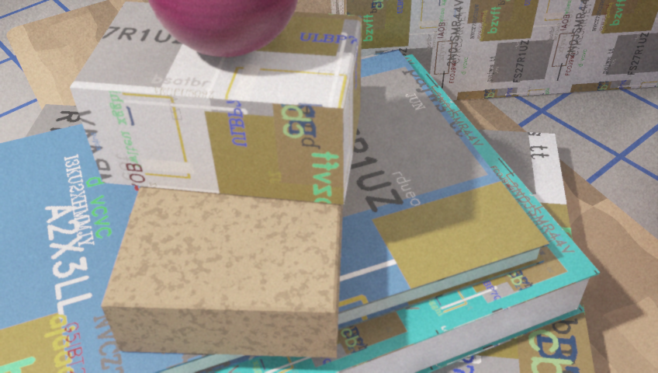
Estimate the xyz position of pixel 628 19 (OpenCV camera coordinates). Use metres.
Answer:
(0.143, -0.080, 0.339)

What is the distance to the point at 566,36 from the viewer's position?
343 mm

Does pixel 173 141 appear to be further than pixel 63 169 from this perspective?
No

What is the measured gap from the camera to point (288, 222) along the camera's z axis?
0.213 metres

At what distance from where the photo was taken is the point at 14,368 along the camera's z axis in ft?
0.682

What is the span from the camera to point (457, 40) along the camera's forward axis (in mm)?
340

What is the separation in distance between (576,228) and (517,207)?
0.068m

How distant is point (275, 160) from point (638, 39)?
22.8cm

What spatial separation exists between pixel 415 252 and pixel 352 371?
44 millimetres

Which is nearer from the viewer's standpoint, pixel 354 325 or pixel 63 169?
pixel 354 325

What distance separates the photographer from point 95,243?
0.791 feet

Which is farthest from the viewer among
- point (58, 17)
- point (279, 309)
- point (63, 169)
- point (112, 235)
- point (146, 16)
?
point (58, 17)

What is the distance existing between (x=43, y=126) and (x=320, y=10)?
0.179 metres

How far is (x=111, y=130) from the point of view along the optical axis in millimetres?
209

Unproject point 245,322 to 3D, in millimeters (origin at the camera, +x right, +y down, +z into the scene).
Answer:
(-23, 38, 197)

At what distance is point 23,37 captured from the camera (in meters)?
0.416

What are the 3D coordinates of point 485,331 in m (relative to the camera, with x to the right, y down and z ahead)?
(0.053, 0.049, 0.240)

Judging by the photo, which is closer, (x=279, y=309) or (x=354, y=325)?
(x=279, y=309)

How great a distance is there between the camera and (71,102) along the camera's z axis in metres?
0.372

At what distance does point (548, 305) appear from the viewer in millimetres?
246

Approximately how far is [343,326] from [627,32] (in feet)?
0.718

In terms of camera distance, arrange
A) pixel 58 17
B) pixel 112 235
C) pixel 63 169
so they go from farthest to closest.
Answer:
pixel 58 17
pixel 63 169
pixel 112 235

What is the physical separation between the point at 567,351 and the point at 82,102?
179mm
